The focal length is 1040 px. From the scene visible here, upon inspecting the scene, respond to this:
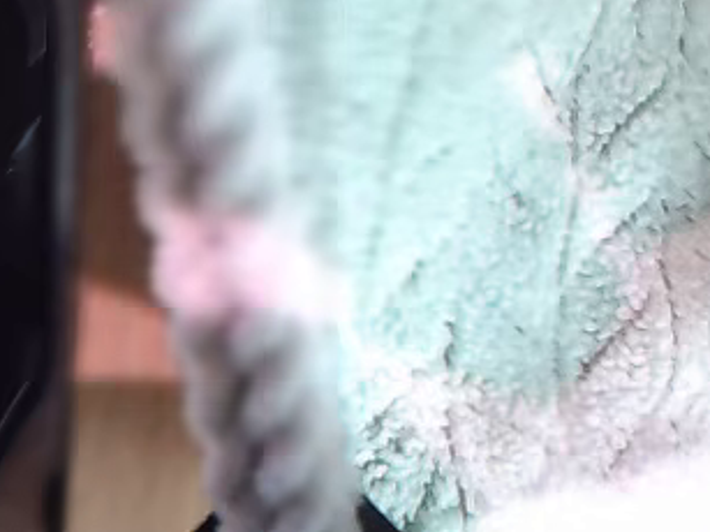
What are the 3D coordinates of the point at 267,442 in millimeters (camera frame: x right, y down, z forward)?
(-8, 17, 100)

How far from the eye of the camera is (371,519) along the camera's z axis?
11.4cm

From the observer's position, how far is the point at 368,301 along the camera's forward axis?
0.151 meters

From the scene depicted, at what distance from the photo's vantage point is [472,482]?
15.8cm

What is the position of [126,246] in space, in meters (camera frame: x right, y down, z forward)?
(-0.034, -0.003, 0.154)

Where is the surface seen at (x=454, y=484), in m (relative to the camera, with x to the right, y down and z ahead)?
(0.015, 0.032, 0.156)

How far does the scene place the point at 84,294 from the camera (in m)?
0.153

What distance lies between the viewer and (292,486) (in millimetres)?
100

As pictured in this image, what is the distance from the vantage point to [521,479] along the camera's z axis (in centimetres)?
16.3

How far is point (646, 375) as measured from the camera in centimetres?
17.4

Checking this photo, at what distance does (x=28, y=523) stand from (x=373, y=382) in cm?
5.8

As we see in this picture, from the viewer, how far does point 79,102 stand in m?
0.153

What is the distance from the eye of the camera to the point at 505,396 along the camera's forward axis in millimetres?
162
